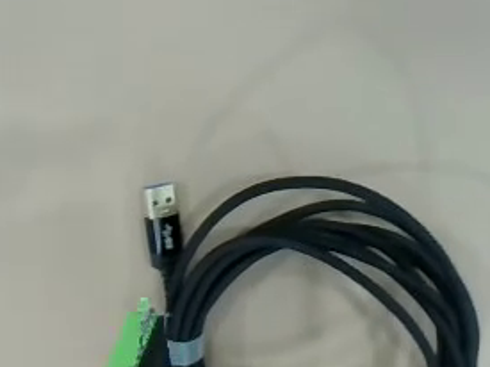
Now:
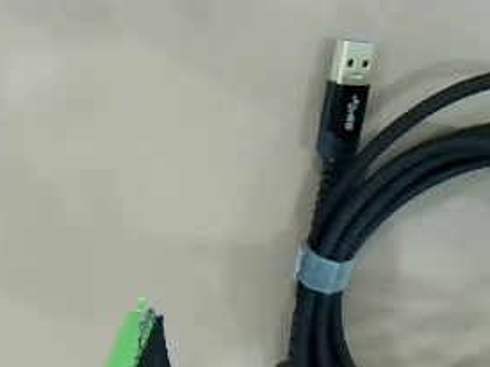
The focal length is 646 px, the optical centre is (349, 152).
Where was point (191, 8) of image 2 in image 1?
[51, 185]
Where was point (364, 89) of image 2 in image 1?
[174, 217]
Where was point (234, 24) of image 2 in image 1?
[80, 190]
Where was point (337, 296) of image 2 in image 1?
[196, 366]
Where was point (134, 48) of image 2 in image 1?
[23, 220]
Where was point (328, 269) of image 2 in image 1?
[180, 348]
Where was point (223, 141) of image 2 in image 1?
[97, 271]
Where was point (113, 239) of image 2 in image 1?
[47, 351]
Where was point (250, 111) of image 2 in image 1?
[108, 247]
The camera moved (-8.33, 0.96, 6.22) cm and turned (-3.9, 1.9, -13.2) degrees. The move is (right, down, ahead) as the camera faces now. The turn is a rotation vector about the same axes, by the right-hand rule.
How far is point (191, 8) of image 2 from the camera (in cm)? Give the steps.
Match in image 1: (51, 185)
Lens distortion: too large to triangulate
Depth by eye ~ 18.0 cm
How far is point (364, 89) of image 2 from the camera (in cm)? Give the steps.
Match in image 1: (174, 217)
Lens distortion: small
Without the rotation = (174, 217) rotated by (3.9, -1.9, 13.2) degrees = (146, 129)
Disparity in x = 146 - 364 = -218 px
Pixels from centre = 146 - 349 = -203 px
Depth = (focal length * move right - pixels from centre * move ahead) / disparity = (646 * (-8.33) - (-203) * 6.22) / (-218) = (-5381.18 - (-1262.66)) / (-218) = -4118.52 / (-218) = 18.9 cm
